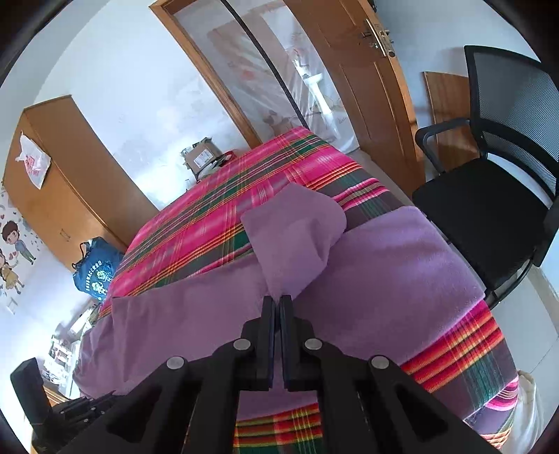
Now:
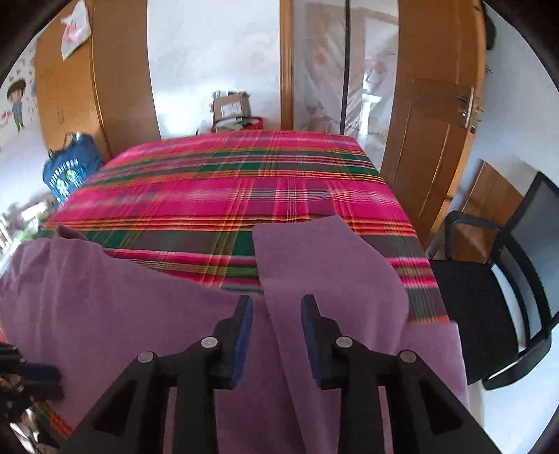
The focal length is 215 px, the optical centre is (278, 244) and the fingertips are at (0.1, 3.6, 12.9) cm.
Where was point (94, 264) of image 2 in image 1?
[149, 301]
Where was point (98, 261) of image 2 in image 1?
[151, 298]
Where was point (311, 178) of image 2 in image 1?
[273, 176]
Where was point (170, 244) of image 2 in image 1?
[195, 267]
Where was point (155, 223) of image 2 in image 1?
[181, 262]
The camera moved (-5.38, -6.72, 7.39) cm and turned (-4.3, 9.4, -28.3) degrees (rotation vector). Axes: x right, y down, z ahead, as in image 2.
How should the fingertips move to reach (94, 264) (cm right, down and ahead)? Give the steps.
Match in image 1: (149, 301)
Lens distortion: too large to triangulate
Estimated depth ≈ 18.5 cm
Right of the camera ≈ -22.0 cm
Down from the camera ≈ 2.4 cm
From the fingertips = (right, down, depth) - fingertips = (-22.0, 2.4, 18.5) - (0.1, 3.6, 12.9) = (-22.1, -1.2, 5.6) cm
Between the fingers? no
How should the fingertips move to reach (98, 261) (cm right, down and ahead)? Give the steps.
Match in image 1: (151, 298)
Lens distortion: too large to triangulate
Estimated depth ≈ 18.8 cm
Right of the camera ≈ -21.4 cm
Down from the camera ≈ 2.0 cm
From the fingertips = (right, down, depth) - fingertips = (-21.4, 2.0, 18.8) - (0.1, 3.6, 12.9) = (-21.5, -1.6, 5.9) cm
Between the fingers? no
